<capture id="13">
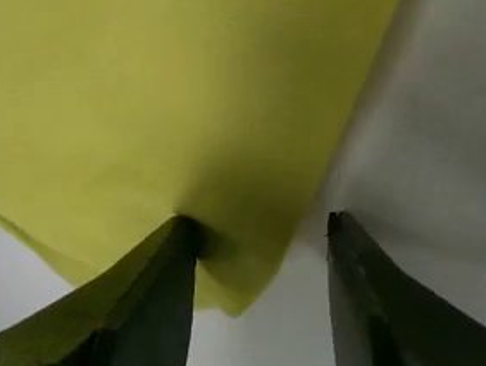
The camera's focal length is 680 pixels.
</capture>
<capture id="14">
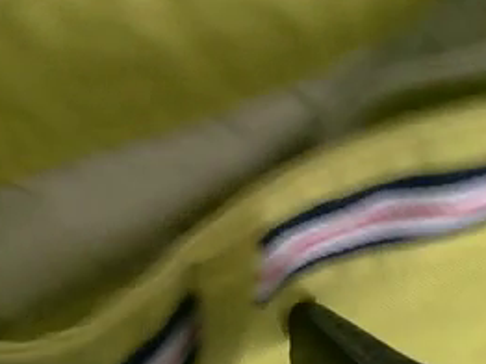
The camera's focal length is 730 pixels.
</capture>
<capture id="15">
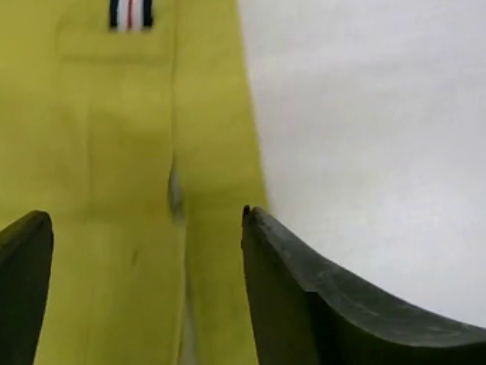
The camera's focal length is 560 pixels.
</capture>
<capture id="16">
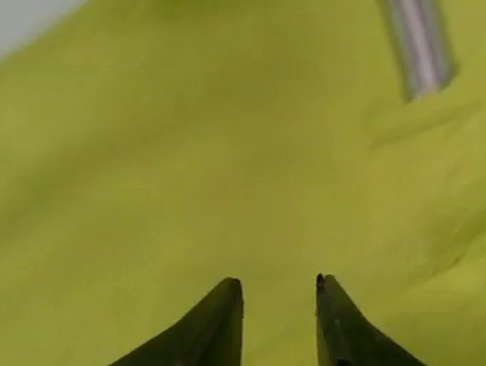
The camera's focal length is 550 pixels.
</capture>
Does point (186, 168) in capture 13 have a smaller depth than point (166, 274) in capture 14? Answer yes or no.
no

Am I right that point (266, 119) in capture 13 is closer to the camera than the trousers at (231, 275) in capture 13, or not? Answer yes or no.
yes

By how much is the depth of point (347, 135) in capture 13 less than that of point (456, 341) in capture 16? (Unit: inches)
4.9 in

